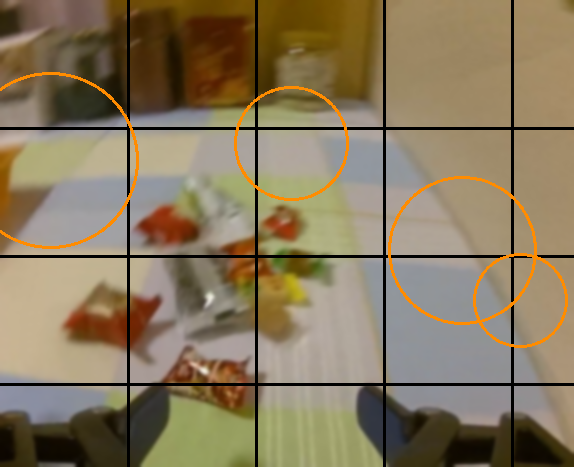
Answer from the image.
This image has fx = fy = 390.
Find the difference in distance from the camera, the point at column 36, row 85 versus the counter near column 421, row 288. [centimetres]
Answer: 26.0 cm.
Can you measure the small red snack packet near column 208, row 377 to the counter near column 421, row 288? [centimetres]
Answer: 18.8 cm.
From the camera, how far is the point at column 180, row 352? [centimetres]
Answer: 24.3 cm.
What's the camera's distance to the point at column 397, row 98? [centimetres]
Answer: 59.5 cm.
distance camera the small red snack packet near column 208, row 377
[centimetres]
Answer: 21.1 cm.
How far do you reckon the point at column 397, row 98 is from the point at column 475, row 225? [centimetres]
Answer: 31.2 cm.
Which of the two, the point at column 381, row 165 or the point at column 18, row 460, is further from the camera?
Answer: The point at column 381, row 165.
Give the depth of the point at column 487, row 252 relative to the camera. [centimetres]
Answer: 33.8 cm.
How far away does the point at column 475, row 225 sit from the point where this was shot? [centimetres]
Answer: 36.3 cm.
